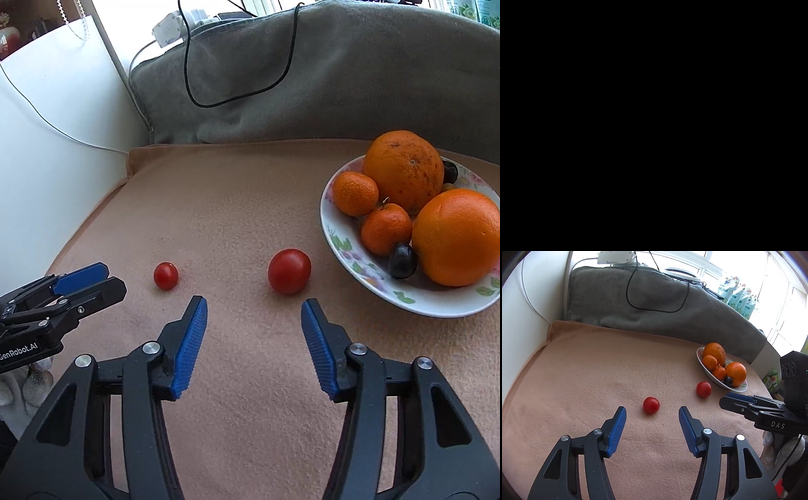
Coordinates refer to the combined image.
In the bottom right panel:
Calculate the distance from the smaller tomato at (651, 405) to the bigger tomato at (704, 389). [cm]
roughly 11.2 cm
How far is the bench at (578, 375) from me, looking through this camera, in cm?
roughly 17.9 cm
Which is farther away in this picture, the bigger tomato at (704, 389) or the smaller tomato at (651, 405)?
the bigger tomato
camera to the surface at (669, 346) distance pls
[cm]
roughly 32.7 cm
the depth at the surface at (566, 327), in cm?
roughly 23.7 cm
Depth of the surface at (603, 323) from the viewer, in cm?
roughly 29.4 cm
